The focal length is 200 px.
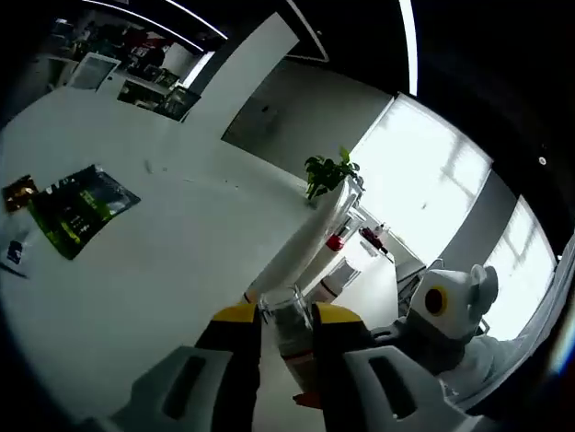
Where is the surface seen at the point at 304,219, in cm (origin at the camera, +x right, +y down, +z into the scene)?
(6.0, 1.3, 70.8)

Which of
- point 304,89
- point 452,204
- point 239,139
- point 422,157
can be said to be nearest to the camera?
point 452,204

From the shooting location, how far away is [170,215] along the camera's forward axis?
258 mm

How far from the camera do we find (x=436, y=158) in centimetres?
190.7

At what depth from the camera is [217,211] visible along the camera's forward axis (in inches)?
14.31

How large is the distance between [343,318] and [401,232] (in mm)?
2499

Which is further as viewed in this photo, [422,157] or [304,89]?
[304,89]

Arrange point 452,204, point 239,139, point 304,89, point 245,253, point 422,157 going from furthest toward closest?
point 239,139 → point 304,89 → point 422,157 → point 452,204 → point 245,253

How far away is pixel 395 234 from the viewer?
7.163 ft

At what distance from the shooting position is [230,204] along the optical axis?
422mm

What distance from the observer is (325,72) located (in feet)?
8.648

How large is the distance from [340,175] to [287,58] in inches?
143.40

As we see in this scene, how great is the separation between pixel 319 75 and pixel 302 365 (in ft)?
11.935

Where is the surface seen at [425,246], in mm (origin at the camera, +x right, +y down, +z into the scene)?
(1727, 382, 1961)

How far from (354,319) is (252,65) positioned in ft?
9.978

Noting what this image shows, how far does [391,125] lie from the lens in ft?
7.353

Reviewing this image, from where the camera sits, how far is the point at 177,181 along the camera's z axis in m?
0.345

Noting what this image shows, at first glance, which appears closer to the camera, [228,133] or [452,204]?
[452,204]

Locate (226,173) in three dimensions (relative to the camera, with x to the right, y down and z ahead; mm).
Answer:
(-192, -134, 583)

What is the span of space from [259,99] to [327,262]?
3753 mm

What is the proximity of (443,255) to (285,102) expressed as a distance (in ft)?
10.859

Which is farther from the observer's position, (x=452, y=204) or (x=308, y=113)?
(x=308, y=113)

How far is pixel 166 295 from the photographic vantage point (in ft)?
0.511
